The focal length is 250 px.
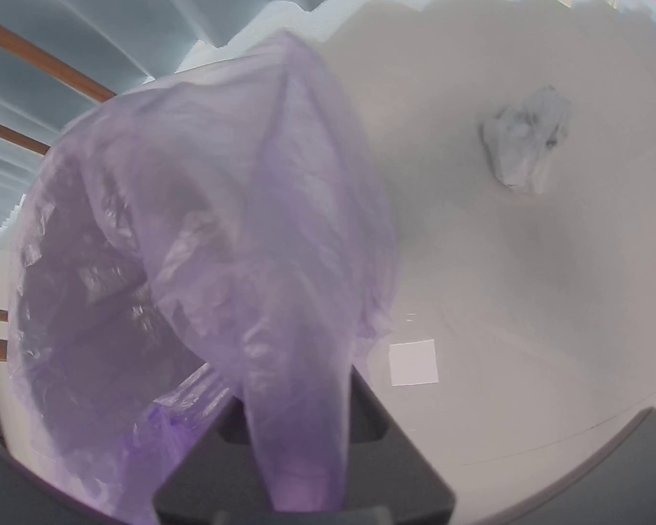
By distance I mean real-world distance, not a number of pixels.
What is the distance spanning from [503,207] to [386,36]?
1.097 ft

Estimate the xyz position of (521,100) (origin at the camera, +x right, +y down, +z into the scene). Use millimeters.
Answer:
(275, -207, 251)

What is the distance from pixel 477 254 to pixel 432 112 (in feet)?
0.640

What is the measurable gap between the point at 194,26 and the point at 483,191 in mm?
592

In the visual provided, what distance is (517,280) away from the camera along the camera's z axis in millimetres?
245

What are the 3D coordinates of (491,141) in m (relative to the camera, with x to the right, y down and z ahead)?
(0.207, -0.140, 0.258)

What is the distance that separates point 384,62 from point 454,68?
10.9 centimetres

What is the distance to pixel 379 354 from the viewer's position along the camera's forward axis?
0.925 ft

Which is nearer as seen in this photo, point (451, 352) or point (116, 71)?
point (451, 352)

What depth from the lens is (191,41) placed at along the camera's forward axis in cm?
38.1

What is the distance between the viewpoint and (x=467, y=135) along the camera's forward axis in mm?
275

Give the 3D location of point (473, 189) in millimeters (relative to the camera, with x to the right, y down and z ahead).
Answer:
(176, -82, 270)

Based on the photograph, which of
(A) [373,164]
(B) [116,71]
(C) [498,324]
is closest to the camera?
(C) [498,324]

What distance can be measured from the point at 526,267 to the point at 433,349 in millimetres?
137

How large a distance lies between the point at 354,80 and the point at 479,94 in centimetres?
18.7

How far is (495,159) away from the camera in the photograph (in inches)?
10.08

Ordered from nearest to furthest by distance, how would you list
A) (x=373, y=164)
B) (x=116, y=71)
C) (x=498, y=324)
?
(x=498, y=324), (x=373, y=164), (x=116, y=71)

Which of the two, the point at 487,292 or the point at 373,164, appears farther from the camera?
the point at 373,164

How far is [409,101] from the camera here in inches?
11.75

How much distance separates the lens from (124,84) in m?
0.409

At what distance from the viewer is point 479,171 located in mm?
269

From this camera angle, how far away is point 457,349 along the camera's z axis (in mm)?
258

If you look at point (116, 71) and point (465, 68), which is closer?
point (465, 68)
